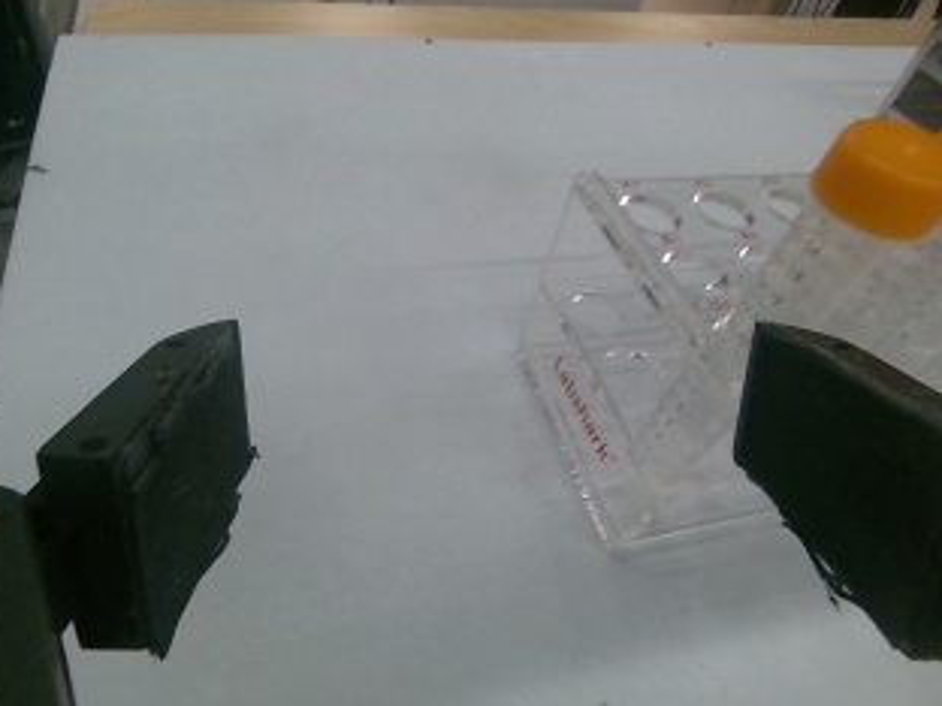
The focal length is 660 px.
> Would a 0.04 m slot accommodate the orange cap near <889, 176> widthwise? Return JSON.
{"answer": true}
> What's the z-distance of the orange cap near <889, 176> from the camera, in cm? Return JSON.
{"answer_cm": 10.3}
